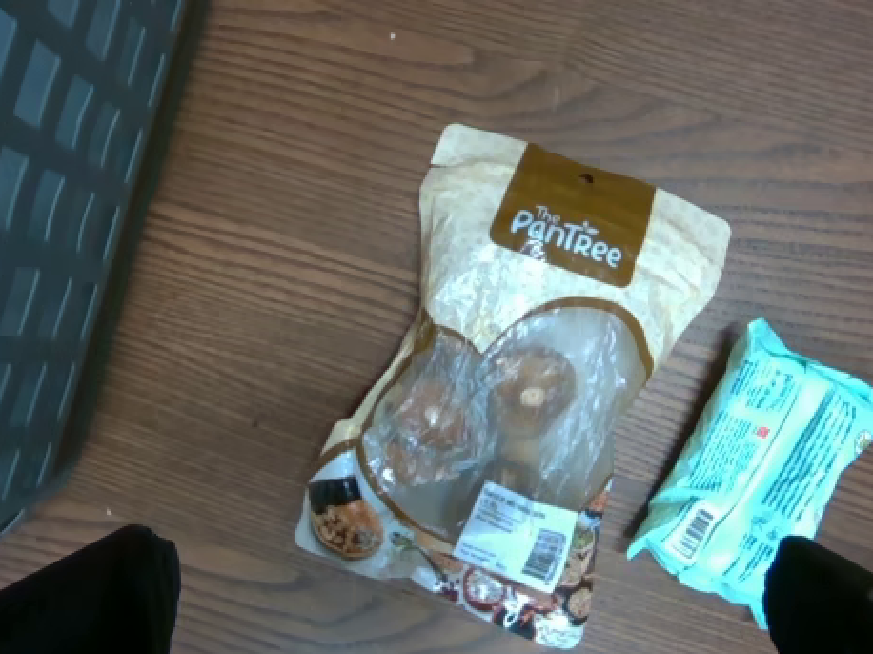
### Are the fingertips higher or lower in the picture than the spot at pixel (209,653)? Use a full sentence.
The fingertips are higher in the picture.

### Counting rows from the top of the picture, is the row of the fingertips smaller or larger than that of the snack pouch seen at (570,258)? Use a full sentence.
The row number is larger for the fingertips.

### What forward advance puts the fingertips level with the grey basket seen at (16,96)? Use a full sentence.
The gripper's remaining advance to be level with the grey basket seen at (16,96) is 13.6 cm.

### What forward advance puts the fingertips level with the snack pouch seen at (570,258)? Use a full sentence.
The gripper's remaining advance to be level with the snack pouch seen at (570,258) is 20.2 cm.

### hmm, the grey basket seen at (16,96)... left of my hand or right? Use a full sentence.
Relative to the end effector, the grey basket seen at (16,96) falls on the left.

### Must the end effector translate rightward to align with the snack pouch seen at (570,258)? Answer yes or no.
yes

